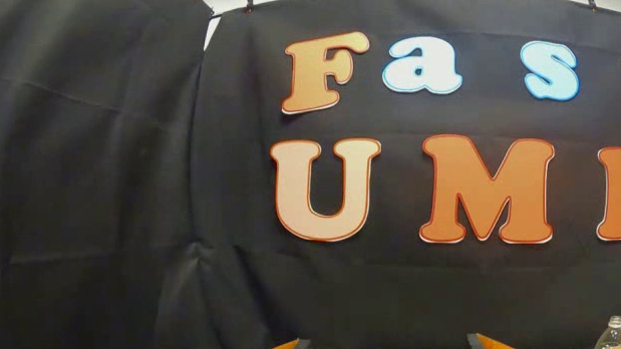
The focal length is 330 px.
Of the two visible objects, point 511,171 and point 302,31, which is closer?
point 511,171

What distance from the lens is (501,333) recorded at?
642 millimetres

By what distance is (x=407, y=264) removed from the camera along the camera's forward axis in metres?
0.769

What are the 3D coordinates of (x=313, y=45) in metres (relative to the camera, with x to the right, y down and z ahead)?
(-0.010, -0.486, 0.995)

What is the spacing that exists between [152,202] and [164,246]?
133 millimetres

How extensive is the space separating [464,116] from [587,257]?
57.3 cm

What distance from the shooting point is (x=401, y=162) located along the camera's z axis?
0.827 metres

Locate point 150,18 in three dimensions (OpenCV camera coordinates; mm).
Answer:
(-505, -522, 763)

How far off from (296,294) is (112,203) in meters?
0.569

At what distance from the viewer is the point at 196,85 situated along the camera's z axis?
3.283 feet

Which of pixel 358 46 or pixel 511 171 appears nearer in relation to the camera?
pixel 511 171

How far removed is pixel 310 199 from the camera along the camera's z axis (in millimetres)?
893

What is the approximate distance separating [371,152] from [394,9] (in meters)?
0.594

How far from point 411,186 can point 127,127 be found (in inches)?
29.82

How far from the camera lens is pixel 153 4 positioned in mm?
760

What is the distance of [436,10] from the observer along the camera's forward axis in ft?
2.927

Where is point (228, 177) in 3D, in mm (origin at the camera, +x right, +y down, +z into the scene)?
(-256, 6, 971)

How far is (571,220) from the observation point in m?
0.632

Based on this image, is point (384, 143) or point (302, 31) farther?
point (302, 31)

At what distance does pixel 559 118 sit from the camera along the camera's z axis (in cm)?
70.0

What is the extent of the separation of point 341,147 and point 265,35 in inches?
23.27
